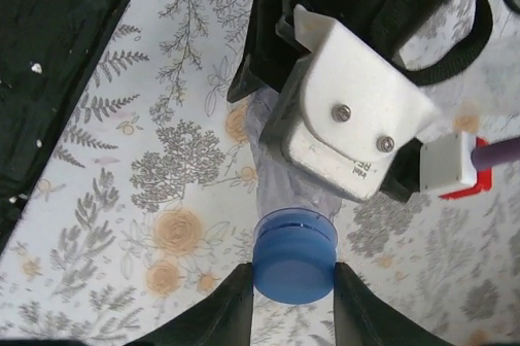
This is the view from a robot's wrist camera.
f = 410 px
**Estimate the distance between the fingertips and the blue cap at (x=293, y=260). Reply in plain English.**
The blue cap at (x=293, y=260) is located 0.008 meters from the end effector's fingertips.

